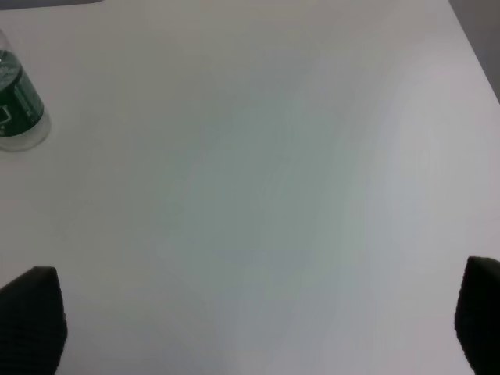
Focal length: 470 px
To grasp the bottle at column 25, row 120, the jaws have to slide left.
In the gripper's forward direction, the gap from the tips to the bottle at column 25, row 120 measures 0.26 meters.
